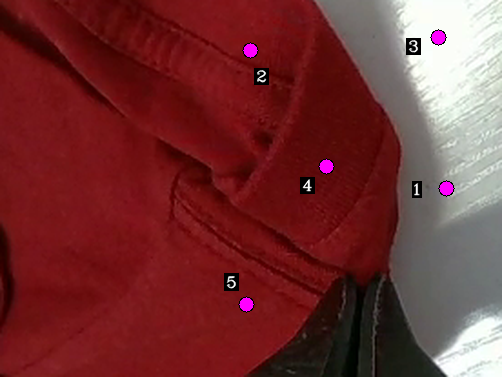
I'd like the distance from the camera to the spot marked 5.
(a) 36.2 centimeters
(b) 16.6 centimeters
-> (b)
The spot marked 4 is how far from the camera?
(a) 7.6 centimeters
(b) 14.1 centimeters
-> (b)
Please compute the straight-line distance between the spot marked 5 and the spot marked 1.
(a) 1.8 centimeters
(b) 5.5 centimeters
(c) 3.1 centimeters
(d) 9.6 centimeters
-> (b)
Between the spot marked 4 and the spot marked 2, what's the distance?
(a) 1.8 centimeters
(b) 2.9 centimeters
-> (b)
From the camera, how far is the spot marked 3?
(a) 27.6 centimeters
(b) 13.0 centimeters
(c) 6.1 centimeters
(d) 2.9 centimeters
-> (b)
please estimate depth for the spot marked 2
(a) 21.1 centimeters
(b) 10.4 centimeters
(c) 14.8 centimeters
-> (c)
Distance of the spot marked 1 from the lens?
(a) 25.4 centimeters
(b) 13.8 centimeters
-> (b)
